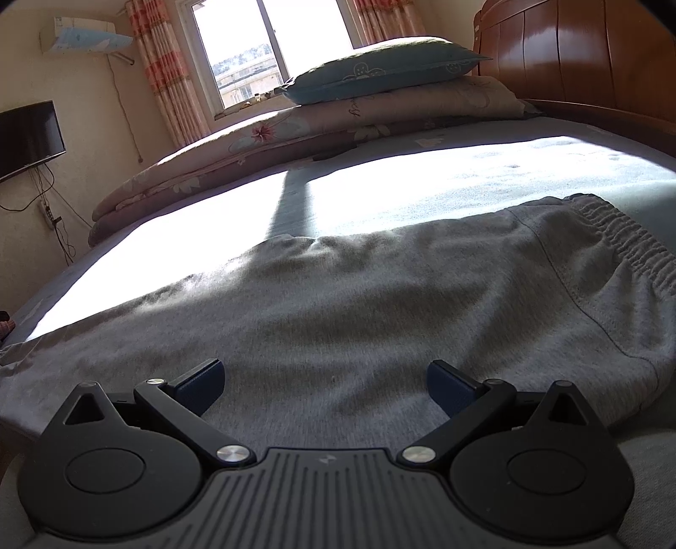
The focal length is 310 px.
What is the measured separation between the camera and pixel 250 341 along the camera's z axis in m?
0.210

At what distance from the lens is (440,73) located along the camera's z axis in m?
0.787

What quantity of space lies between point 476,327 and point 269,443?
12.1cm

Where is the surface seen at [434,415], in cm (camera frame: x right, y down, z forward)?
(4.5, 5.3, 12.1)

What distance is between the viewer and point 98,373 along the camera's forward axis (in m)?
0.241

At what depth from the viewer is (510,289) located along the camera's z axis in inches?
6.46

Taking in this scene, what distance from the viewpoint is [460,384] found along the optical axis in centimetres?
9.6

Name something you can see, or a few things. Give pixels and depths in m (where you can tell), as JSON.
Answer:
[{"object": "window", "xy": [270, 46]}, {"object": "pale blue bedsheet", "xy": [422, 185], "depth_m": 0.403}, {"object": "blue pillow", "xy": [380, 68], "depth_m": 0.804}, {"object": "wooden headboard", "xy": [570, 50]}, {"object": "folded floral quilt", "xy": [253, 144], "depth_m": 0.992}]

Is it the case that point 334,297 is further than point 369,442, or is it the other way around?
point 334,297

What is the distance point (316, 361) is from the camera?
176mm

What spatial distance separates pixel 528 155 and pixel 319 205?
374 mm

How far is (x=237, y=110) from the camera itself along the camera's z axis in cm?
228.9

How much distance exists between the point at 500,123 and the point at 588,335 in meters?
0.925

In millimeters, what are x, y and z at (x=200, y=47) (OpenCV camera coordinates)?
(-1140, -2176, 2019)

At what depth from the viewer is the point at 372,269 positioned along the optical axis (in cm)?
24.0

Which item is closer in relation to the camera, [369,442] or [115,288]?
[369,442]

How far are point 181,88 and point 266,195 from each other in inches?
91.46

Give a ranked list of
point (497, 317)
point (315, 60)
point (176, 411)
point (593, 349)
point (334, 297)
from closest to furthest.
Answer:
point (176, 411) < point (593, 349) < point (497, 317) < point (334, 297) < point (315, 60)
